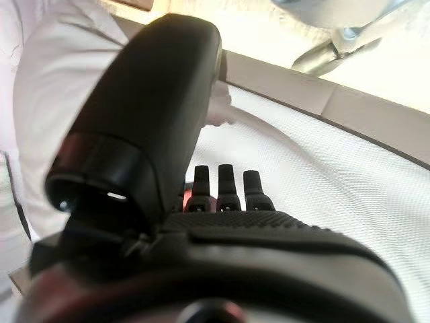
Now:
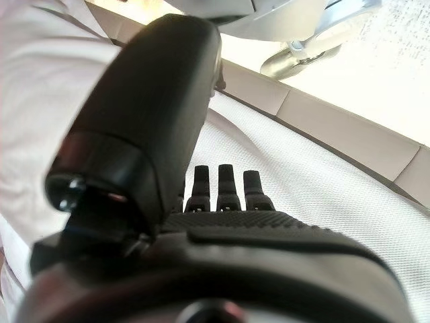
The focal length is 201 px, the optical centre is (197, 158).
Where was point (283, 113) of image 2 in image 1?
[330, 112]
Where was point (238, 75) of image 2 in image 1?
[273, 74]
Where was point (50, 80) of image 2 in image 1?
[80, 93]
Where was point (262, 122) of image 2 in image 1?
[307, 123]
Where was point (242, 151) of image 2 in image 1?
[290, 157]
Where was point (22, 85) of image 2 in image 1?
[52, 100]
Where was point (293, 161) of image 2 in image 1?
[350, 166]
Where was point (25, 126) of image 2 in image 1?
[56, 141]
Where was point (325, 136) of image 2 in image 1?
[381, 136]
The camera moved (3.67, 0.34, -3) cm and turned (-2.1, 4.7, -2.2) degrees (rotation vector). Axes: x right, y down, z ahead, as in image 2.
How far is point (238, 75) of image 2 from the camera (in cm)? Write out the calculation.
Match in image 1: (273, 74)
Lens distortion: small
Corrected for the turn = (273, 74) rotated by (2.1, -4.7, 2.2) degrees = (259, 70)
Parallax in x = 259 - 238 = 21 px
Pixels from centre = 259 - 197 = 62 px
Depth = (focal length · move right - pixels from centre · move ahead) / parallax = (201 · 3.67 - 62 · (-3)) / 21 = (737.67 - (-186)) / 21 = 923.67 / 21 = 44.0 cm
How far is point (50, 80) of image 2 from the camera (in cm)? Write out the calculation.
Match in image 1: (80, 93)
Lens distortion: small
Corrected for the turn = (80, 93) rotated by (2.1, -4.7, 2.2) degrees = (58, 76)
Parallax in x = 58 - 50 = 8 px, too small to triangulate
Depth by eye ≈ 42.6 cm
